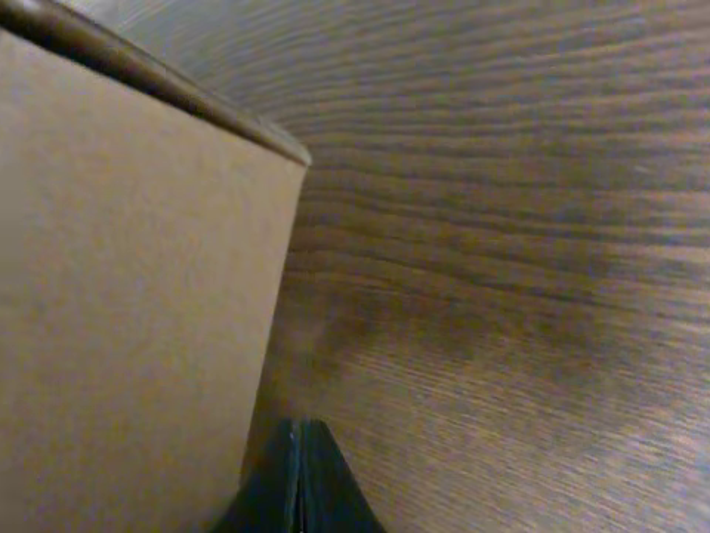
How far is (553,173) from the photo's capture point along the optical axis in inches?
4.30

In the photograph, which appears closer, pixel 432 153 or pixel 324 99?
pixel 432 153

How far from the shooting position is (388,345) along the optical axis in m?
0.143

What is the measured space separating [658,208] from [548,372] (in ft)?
0.137

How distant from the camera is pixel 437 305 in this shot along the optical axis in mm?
131

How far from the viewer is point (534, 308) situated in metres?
0.115

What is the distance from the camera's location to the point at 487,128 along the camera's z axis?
0.117 meters

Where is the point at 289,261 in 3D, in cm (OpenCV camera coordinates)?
(-2.3, -0.2, 16.5)

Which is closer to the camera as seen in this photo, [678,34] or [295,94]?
[678,34]

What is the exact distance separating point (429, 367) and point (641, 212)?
6.3cm

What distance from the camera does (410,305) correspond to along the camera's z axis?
0.448ft

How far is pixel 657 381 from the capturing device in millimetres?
102

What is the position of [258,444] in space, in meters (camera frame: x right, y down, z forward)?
(-0.039, 0.072, 0.189)

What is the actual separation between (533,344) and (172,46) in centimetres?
18.1

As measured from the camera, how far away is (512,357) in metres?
0.120

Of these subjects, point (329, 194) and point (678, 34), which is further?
point (329, 194)
